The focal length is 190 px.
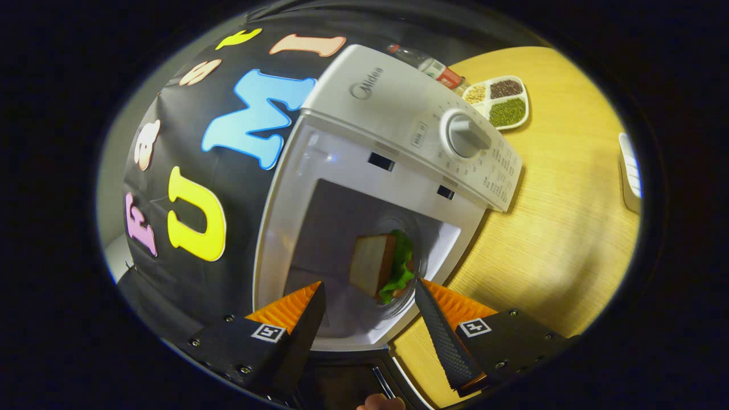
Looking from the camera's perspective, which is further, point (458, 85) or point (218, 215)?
point (218, 215)

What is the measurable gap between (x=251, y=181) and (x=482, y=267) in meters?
0.57

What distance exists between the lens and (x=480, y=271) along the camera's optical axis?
193 mm

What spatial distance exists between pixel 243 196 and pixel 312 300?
0.47 meters

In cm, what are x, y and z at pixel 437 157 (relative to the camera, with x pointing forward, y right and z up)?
(11.3, 4.9, 4.0)

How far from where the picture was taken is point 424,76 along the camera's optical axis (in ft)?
0.30

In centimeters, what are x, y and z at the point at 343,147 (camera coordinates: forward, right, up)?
(11.5, -1.5, 4.6)

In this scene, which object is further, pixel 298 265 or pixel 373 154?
pixel 298 265

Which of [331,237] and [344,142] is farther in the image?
[331,237]

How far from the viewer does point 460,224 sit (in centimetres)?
18.6

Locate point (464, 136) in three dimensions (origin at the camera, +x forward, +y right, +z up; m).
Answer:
(0.109, 0.072, 0.060)

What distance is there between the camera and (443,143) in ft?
0.36

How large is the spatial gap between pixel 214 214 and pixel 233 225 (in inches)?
2.90

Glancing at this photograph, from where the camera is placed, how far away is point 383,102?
90mm

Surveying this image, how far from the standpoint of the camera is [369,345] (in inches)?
8.84

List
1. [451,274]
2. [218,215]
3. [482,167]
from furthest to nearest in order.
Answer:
[218,215] > [451,274] > [482,167]

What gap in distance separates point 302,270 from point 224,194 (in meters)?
0.35

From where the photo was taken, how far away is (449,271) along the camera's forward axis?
0.22m

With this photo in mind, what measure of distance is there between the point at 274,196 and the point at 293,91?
1.635ft

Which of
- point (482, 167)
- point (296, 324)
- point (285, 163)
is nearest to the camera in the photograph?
point (296, 324)

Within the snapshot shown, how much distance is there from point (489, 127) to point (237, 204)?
58.6cm

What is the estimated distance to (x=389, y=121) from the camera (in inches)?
3.76

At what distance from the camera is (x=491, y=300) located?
0.16 metres
